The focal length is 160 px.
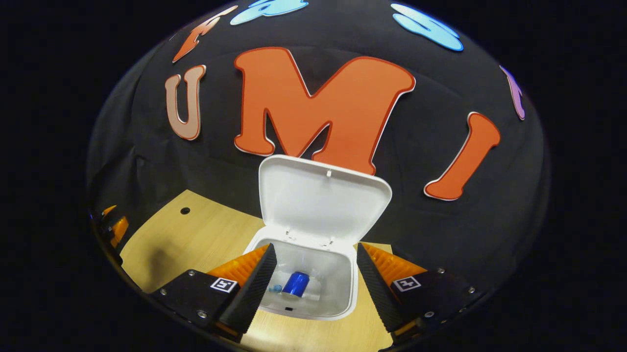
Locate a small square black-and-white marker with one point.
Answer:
(223,284)

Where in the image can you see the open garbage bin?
[343, 305]

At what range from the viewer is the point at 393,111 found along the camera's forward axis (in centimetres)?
23.3

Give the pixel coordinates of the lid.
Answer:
[324, 200]

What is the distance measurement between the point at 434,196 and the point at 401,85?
0.329m

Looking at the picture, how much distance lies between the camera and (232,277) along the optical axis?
7.5cm

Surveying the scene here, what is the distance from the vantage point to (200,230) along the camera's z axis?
47.1 cm

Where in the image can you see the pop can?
(295,282)

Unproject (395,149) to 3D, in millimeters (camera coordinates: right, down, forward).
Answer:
(167, -73, 285)

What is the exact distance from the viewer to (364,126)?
0.263 m

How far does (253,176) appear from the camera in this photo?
427 millimetres

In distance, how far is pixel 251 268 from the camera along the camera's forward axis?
93 mm

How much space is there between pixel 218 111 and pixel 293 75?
208 millimetres

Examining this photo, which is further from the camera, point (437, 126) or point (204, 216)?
point (204, 216)

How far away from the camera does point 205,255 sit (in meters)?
0.384

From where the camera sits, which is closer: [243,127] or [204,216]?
[243,127]

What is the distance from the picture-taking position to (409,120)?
236 mm

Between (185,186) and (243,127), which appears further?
(185,186)

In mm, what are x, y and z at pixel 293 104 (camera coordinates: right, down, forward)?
(-38, -159, 257)

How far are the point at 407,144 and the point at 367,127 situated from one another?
95mm

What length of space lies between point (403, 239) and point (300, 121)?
61.0 centimetres
